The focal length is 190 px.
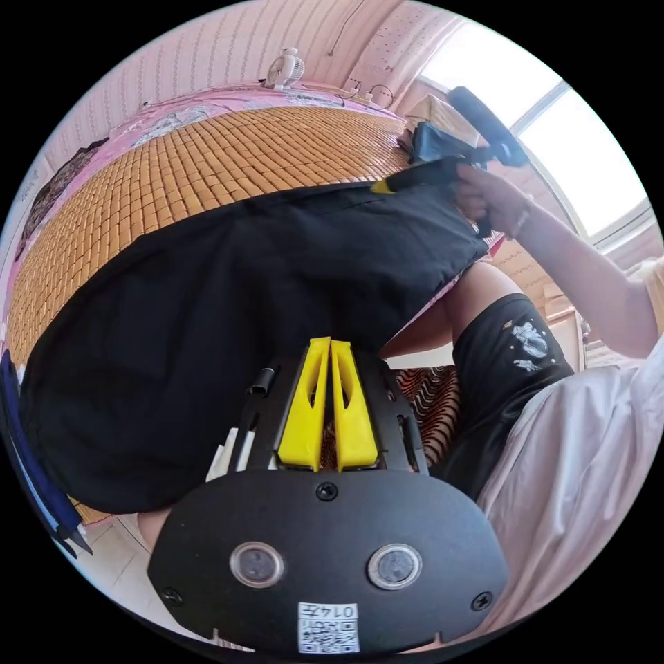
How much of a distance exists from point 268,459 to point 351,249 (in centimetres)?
26.8

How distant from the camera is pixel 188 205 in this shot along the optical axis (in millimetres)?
214

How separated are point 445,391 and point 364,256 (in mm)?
266

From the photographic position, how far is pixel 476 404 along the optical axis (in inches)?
9.47

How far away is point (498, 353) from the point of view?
245 millimetres

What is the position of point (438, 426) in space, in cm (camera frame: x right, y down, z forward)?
(16.6, 14.1, 27.2)

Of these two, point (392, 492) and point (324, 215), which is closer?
point (392, 492)

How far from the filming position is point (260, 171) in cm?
27.3

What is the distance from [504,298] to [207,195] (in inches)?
22.24

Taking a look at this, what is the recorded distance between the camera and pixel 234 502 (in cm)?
3.9

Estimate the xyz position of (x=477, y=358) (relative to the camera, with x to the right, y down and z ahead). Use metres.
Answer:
(0.233, 0.032, 0.270)

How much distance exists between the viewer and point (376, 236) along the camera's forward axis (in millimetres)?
282

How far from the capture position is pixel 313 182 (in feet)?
0.96

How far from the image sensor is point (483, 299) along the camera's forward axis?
0.32 metres

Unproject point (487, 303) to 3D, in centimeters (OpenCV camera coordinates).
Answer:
(29.8, -7.0, 31.1)

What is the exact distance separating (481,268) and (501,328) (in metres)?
0.19

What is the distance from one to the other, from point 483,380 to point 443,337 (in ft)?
0.90

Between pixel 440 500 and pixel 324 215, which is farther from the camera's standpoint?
pixel 324 215

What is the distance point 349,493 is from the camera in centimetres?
4.4

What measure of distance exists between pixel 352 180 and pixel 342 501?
1.508 ft
